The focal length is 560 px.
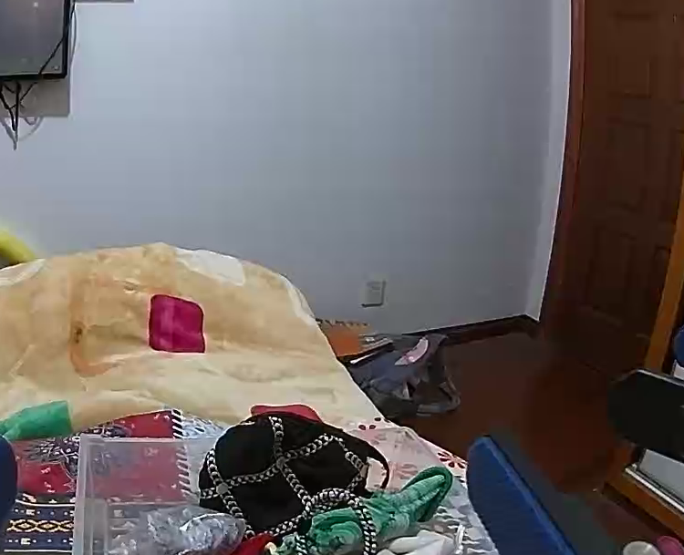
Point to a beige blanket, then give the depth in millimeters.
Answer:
[98, 328], 722 millimeters

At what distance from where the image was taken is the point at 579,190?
2168 millimetres

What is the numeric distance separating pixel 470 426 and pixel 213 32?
4.650ft

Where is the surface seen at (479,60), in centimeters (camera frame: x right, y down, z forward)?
(54.1, -80.7, 197.0)

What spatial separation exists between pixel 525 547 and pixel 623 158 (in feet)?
7.20

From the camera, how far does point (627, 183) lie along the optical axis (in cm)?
193.3

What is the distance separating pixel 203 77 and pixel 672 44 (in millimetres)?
1641

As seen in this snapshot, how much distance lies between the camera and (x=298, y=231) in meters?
1.80

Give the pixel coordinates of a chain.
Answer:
(277,467)

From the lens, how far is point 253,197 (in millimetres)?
1691

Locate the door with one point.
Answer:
(624, 128)

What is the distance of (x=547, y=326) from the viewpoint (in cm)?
237.3

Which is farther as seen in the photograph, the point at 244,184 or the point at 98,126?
the point at 244,184

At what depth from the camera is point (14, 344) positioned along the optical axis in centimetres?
66.7

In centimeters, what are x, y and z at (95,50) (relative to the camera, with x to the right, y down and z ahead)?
(-65.0, -62.7, 133.0)

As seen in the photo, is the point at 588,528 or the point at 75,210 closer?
the point at 588,528

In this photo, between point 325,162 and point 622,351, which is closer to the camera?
point 325,162

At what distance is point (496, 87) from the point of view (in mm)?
2047

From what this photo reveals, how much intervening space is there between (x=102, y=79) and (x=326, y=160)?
2.446 feet

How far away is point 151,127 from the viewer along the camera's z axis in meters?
1.48
